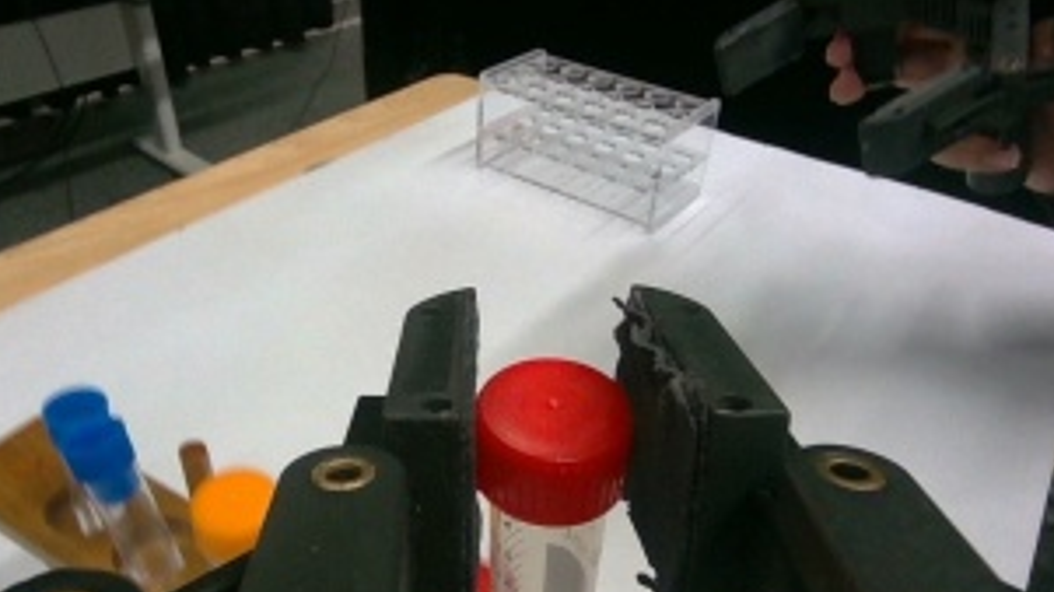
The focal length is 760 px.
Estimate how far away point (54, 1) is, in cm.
190.4
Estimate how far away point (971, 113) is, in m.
0.247
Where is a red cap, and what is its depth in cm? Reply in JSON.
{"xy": [555, 425], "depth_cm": 8.8}
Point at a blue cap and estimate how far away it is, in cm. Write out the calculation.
Pixel: (96, 443)
Opposite edges: (86, 420), (118, 501)
Span in the image = sqrt((118 - 86)^2 + (501 - 420)^2) = 87 px
Physical span ≈ 2.3 cm
Distance = focal length * physical span / span in the image = 760 * 2.3 / 87 = 20.1 cm
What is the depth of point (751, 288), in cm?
47.5
